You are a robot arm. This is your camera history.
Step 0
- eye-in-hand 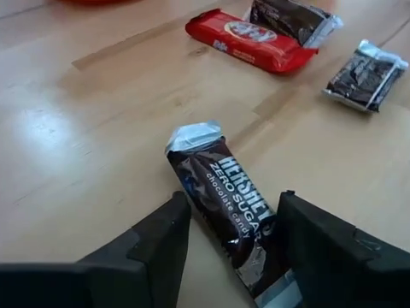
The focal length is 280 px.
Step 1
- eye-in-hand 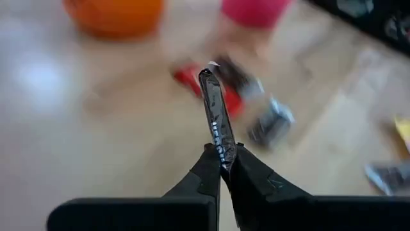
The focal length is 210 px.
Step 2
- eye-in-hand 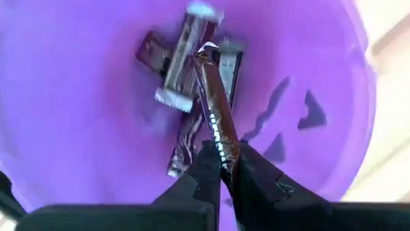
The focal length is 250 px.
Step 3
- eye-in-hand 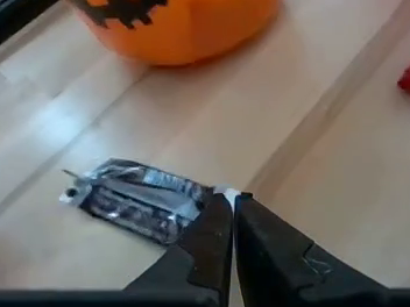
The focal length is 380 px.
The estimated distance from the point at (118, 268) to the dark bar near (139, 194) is 0.030 m.
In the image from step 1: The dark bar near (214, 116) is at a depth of 0.098 m.
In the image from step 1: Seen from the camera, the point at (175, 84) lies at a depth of 0.234 m.
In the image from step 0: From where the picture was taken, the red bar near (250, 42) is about 0.160 m away.
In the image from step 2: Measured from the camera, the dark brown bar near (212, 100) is 0.100 m away.
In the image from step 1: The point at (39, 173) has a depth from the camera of 0.147 m.
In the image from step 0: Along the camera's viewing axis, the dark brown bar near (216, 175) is 0.100 m out.
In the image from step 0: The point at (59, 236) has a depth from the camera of 0.097 m.
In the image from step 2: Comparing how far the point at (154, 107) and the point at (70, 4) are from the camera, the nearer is the point at (70, 4).
